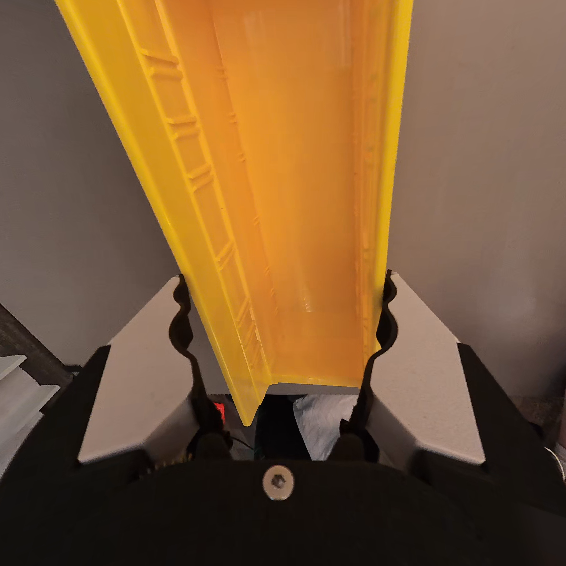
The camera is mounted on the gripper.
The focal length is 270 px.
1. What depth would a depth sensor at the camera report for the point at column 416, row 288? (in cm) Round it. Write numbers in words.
Thirty-two centimetres.
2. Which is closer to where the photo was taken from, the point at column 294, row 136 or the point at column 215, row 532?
The point at column 215, row 532.
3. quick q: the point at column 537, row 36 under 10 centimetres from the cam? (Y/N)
N.
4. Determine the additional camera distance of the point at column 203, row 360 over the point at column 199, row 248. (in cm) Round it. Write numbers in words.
Thirty-one centimetres.
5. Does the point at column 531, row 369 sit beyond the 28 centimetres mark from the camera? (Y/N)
Y.
